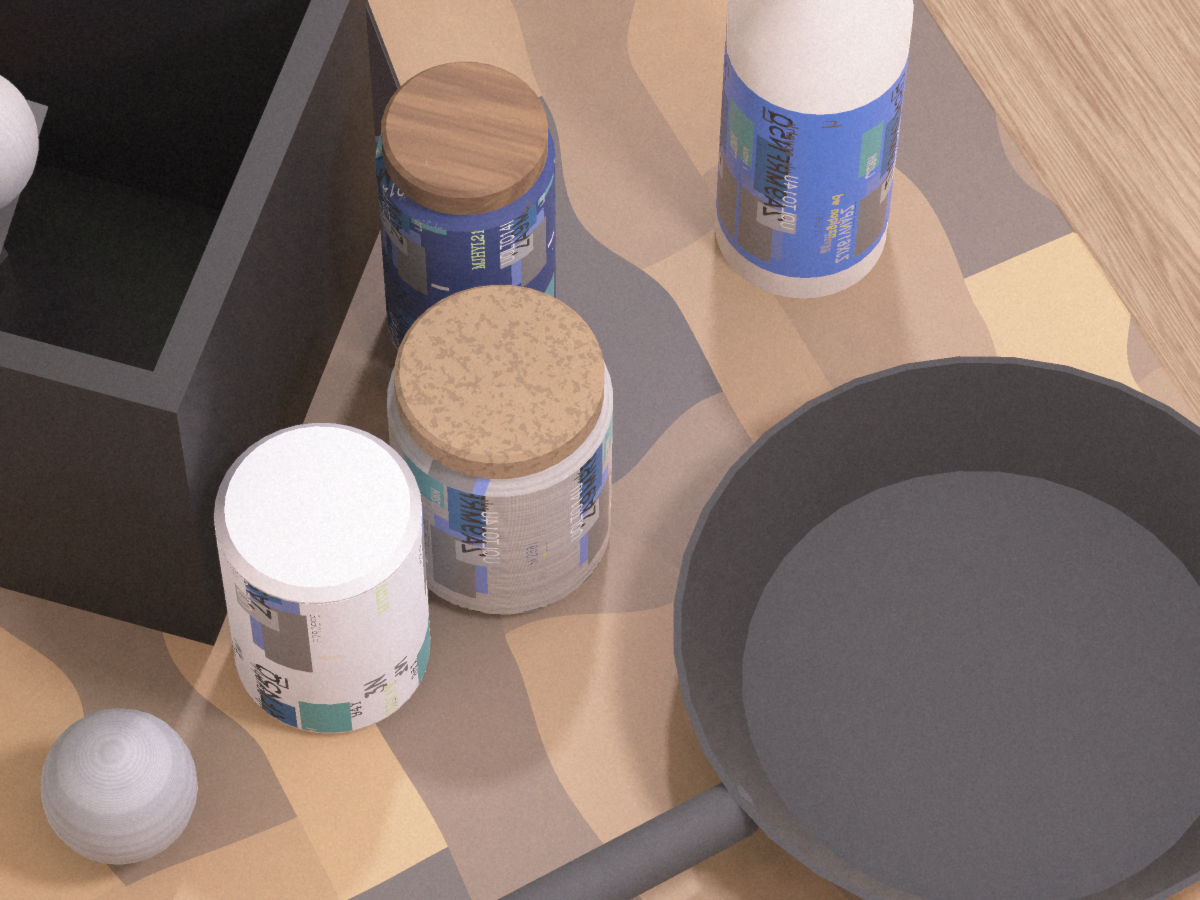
how far away is the jar at x=505, y=446 from the camera in this shot
Measure in m. Leave out the unit. 1.44
Find the distance between the ball at x=119, y=786 and the camera. Measure in m. Leave out the unit. 1.44
What is the distance between the can at x=324, y=576 and the ball at x=119, y=786, measured point to point in m? Leave out the unit. 0.11
How far off is the can at x=324, y=576 from whoever took this picture in m? Leave out the unit. 1.42
